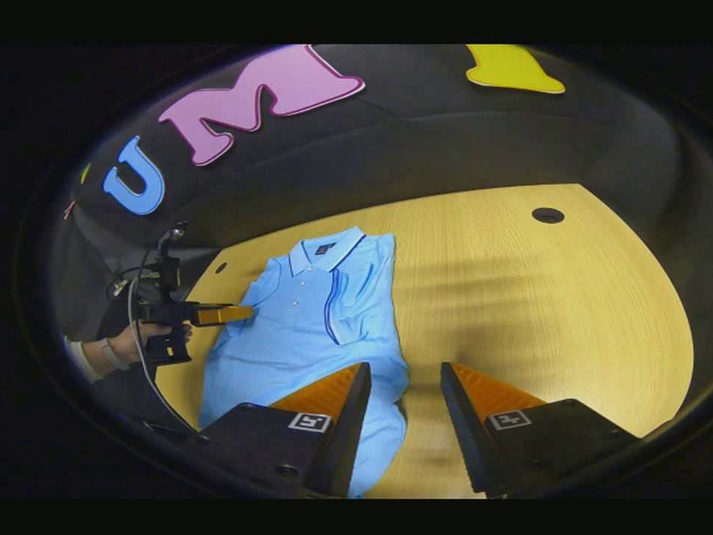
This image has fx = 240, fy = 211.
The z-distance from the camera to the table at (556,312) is 20.2 cm.
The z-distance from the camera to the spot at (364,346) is 29.4 cm.
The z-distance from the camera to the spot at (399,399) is 22.5 cm.
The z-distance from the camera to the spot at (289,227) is 66.4 cm.
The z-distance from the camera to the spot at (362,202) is 55.3 cm.
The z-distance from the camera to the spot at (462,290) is 29.2 cm.
